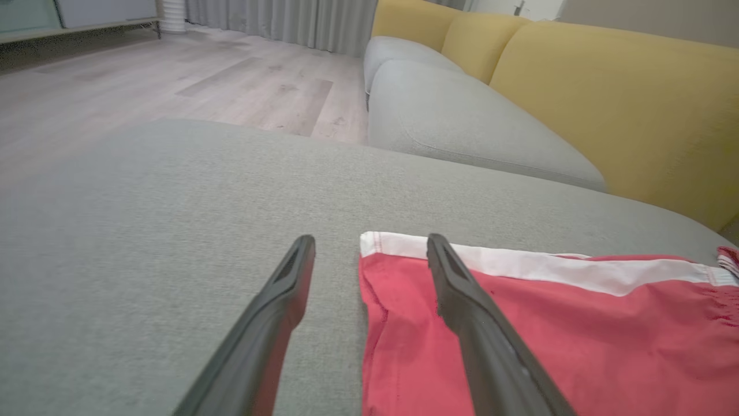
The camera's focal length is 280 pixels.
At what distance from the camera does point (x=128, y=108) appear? around 1192 millimeters
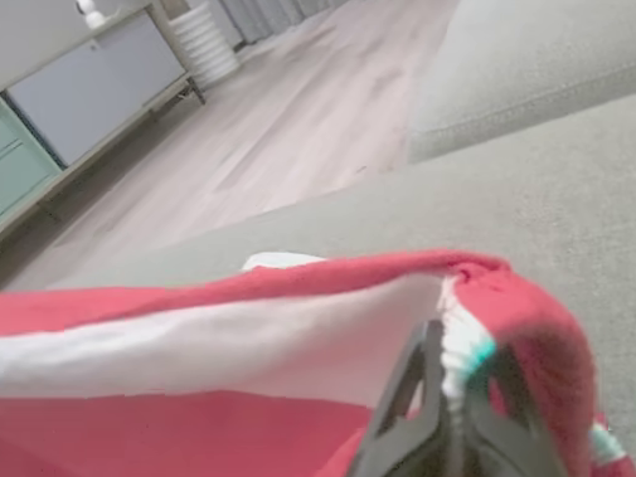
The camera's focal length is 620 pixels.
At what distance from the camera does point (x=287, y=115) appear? around 2342 millimeters
